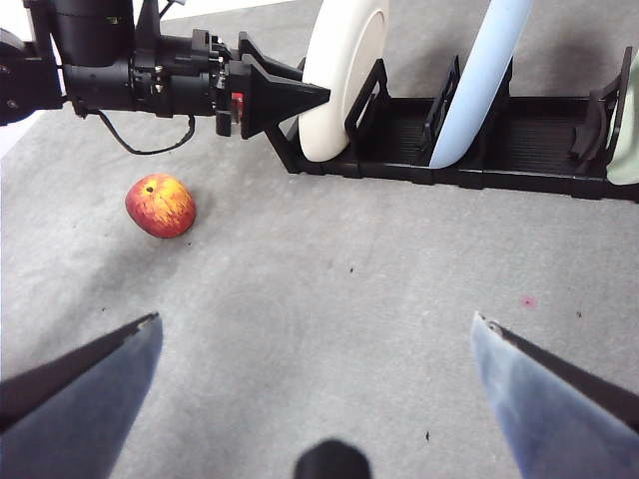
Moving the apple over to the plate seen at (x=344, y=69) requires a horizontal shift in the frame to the right.
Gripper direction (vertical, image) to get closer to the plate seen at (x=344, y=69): up.
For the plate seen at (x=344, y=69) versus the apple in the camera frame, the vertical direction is up.
